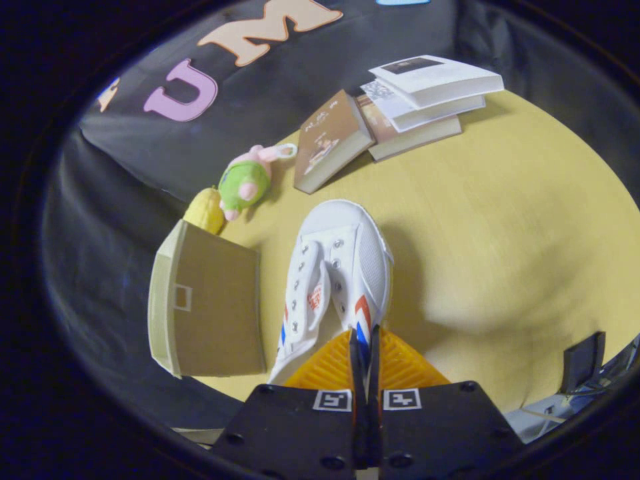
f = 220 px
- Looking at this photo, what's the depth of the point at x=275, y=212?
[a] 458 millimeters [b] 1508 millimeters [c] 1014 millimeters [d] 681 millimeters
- a
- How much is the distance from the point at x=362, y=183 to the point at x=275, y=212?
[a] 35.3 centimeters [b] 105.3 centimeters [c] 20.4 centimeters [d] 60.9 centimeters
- c
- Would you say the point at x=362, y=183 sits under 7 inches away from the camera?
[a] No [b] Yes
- a
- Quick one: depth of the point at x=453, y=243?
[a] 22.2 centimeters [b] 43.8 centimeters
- a
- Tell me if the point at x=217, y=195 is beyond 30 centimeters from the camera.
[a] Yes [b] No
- a
